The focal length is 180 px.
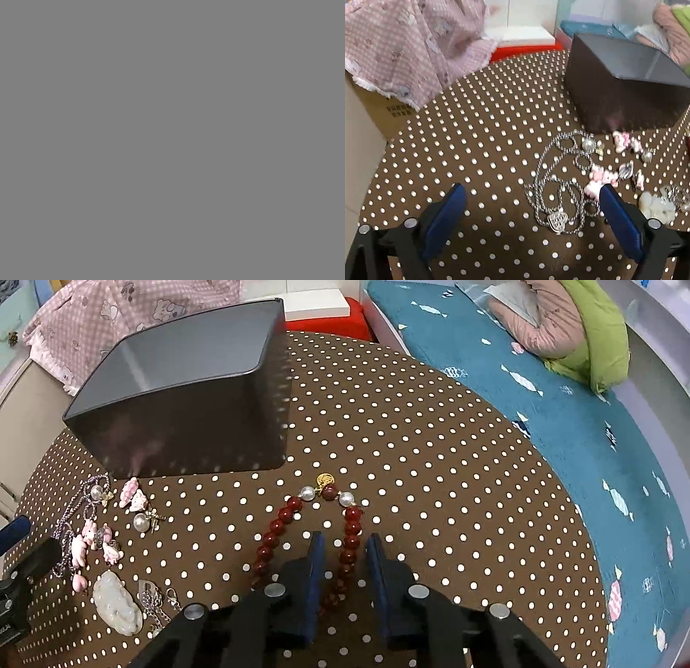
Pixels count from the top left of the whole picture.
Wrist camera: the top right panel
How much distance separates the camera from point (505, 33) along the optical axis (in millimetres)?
1096

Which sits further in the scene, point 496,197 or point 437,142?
point 437,142

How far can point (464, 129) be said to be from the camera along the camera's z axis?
0.169 meters

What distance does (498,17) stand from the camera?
1127 millimetres

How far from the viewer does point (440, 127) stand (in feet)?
0.556

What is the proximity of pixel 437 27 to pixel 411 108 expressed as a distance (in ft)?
1.220

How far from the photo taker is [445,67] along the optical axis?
650 millimetres

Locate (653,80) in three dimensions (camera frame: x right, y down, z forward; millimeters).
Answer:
(115, -51, 118)

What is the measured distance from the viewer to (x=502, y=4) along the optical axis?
1050 mm

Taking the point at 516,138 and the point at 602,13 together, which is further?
the point at 602,13

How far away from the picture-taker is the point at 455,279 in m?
0.090

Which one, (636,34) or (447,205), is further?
(636,34)

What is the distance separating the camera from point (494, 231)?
0.374 ft

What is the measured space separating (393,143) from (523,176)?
0.132 meters

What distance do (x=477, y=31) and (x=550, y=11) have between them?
2.082 feet

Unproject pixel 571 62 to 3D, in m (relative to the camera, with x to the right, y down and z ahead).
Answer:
(0.059, -0.085, 0.184)

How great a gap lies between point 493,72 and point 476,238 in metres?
0.196

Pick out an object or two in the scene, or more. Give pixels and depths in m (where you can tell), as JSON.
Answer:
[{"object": "pale jade pendant", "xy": [657, 208], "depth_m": 0.111}, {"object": "silver chain necklace", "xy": [560, 182]}, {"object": "pink checked cloth", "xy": [413, 32], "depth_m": 0.460}, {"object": "brown dotted table", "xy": [485, 128], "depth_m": 0.170}]
